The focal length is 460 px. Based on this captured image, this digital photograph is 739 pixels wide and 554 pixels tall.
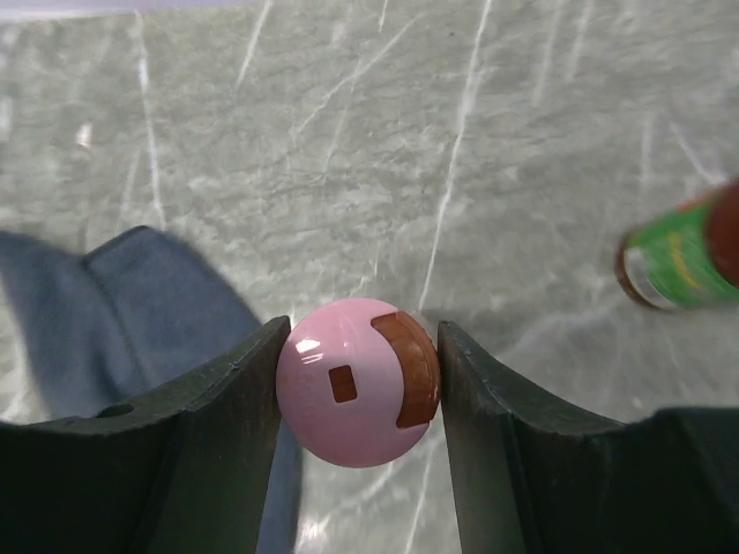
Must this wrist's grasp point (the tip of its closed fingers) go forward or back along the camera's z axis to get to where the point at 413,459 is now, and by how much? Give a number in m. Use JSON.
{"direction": "forward", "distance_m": 0.105}

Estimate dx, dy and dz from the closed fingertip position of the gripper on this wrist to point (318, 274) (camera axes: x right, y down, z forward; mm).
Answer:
(-31, -19, 125)

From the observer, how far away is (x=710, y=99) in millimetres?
274

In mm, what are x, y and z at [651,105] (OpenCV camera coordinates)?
(168, -104, 276)

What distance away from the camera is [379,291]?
27.0 centimetres

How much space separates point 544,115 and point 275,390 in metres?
0.239

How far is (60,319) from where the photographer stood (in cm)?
26.1

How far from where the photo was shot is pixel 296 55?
0.296 meters

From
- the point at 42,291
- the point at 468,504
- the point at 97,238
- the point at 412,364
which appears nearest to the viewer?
the point at 468,504

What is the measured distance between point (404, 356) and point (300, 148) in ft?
0.655

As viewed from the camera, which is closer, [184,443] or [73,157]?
[184,443]

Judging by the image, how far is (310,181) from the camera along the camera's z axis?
11.13 inches

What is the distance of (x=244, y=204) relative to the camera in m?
0.283

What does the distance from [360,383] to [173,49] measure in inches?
11.38

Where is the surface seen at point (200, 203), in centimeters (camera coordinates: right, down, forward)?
(-11.2, -4.5, 28.6)

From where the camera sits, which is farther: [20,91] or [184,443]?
[20,91]

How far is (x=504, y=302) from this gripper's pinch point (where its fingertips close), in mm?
139

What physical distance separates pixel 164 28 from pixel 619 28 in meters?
0.299

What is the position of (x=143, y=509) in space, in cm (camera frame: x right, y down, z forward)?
(-3.3, 3.3, 6.4)

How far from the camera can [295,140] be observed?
0.943ft

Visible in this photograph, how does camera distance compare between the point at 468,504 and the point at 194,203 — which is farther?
the point at 194,203

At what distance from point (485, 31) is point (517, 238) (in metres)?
0.137

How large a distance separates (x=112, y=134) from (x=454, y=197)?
227 millimetres

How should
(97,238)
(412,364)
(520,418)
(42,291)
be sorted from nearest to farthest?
(520,418), (412,364), (42,291), (97,238)

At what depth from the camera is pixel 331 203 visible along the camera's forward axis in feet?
0.917

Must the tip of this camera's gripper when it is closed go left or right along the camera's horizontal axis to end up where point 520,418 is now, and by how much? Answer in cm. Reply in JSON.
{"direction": "right", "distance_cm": 2.7}

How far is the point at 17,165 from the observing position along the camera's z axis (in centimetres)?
29.8
